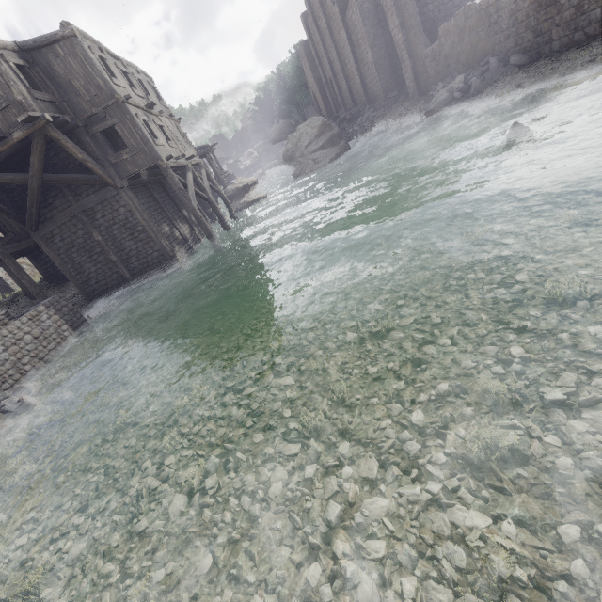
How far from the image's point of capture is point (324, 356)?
197 inches

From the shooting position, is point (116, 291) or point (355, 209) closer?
point (355, 209)

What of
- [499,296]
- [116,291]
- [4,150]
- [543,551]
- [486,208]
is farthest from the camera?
[116,291]

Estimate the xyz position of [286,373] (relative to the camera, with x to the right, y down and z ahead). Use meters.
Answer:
(-0.24, 1.22, 5.02)

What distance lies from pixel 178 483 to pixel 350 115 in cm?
3743

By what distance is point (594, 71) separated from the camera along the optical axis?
9.63m

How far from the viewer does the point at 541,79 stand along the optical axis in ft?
38.6

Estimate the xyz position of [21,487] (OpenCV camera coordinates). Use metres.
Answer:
(-4.90, 3.27, 5.27)

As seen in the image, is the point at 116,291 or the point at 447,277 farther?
the point at 116,291

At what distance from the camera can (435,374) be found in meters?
3.78

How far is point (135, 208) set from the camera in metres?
14.5

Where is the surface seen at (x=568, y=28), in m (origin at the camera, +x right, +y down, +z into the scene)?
(10.70, -10.89, 12.04)

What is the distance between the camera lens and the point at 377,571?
2.44m

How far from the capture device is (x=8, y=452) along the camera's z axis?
6418mm

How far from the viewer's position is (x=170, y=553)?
328 centimetres

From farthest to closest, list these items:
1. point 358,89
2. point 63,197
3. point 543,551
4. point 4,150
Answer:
point 358,89, point 63,197, point 4,150, point 543,551

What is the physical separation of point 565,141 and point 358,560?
10.3 m

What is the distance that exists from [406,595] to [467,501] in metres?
0.86

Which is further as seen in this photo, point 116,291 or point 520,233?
point 116,291

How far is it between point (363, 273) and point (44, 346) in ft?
36.4

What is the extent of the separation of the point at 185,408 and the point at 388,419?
3.63 metres

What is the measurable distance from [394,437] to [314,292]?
419cm

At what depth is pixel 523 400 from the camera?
3.07 metres
